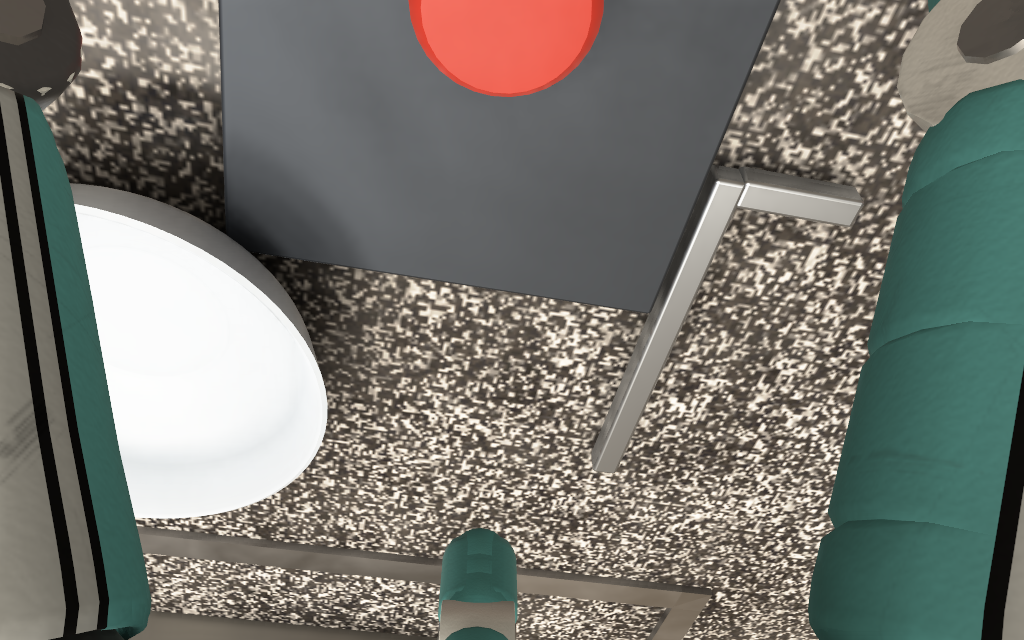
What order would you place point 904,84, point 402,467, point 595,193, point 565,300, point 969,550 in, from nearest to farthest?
point 969,550, point 904,84, point 595,193, point 565,300, point 402,467

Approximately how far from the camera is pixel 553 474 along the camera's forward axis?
446 millimetres

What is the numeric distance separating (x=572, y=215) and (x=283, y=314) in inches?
4.58

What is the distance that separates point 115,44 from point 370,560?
1.056ft

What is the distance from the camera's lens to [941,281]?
5.1cm

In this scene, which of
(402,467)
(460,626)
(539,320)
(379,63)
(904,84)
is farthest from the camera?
(402,467)

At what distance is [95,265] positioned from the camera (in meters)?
0.341

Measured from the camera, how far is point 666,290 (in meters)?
0.349

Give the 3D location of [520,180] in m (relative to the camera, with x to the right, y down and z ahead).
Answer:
(0.003, -0.053, 0.308)

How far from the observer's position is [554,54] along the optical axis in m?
0.236

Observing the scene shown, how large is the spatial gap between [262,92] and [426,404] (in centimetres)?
18.0

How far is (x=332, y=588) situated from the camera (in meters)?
0.521

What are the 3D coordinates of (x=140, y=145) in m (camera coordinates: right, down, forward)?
(-0.143, -0.067, 0.313)

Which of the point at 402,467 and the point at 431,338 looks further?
the point at 402,467

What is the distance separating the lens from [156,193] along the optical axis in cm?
32.7

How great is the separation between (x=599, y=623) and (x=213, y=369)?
0.320m

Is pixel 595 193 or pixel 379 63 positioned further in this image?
pixel 595 193

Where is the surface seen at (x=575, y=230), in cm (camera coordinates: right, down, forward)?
(2.5, -3.6, 32.3)

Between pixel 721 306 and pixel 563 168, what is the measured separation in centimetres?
11.1

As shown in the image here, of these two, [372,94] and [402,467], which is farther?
[402,467]

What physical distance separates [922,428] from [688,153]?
0.266m

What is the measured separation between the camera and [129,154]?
316mm

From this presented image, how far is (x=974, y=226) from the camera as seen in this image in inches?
2.02
